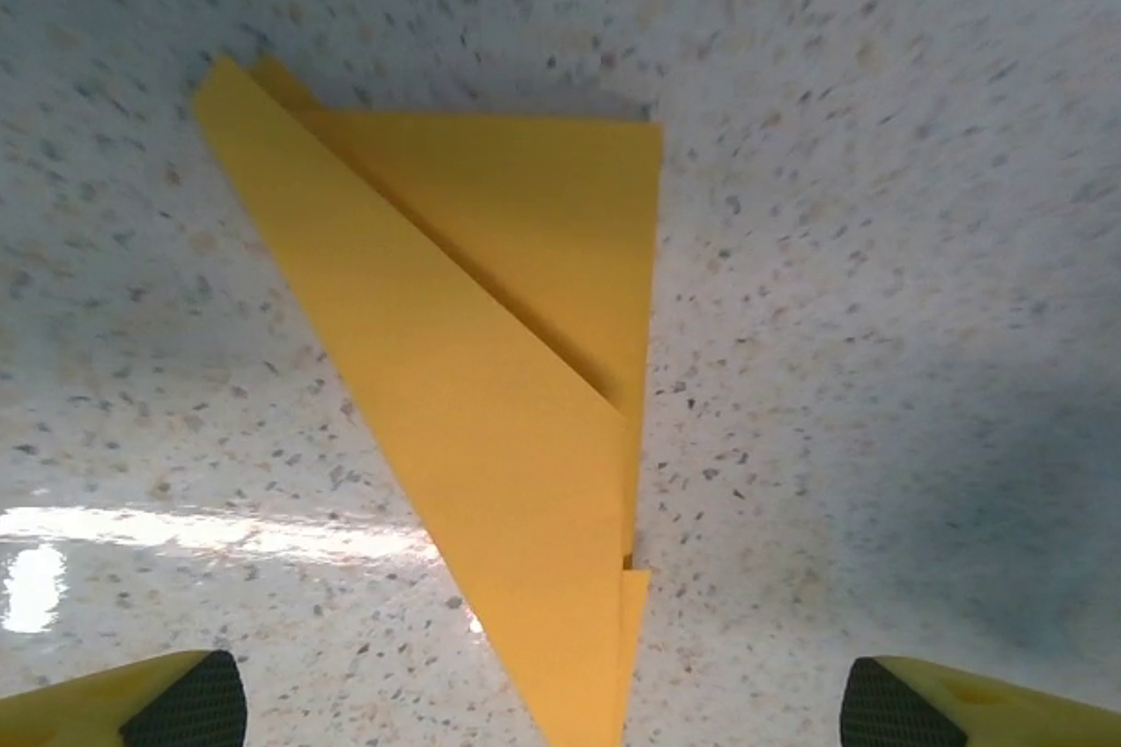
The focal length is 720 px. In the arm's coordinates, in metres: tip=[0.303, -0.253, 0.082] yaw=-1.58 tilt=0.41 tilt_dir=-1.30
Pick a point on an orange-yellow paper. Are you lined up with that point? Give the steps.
Orange-yellow paper: at (463, 259)
Where the gripper would land: (419, 480)
Offset right in the picture ≈ 0.011 m
Offset up in the picture ≈ 0.045 m
Picture right, in the arm's axes = (cos(yaw), sin(yaw)) = (cos(-1.58), sin(-1.58)) = (-0.009, -1.000)
Picture up, in the arm's axes = (-sin(yaw), cos(yaw)) = (1.000, -0.009)
Move = offset right × picture right + offset up × picture up = 0.011 × (-0.009, -1.000) + 0.045 × (1.000, -0.009) = (0.045, -0.011) m
New position = tip + move = (0.303, -0.253) + (0.045, -0.011) = (0.348, -0.264) m
Length of the move = √(0.045² + (-0.011)²) = 0.046 m
Lined up (within 0.02 m)? 0.046 ≥ 0.02, so no
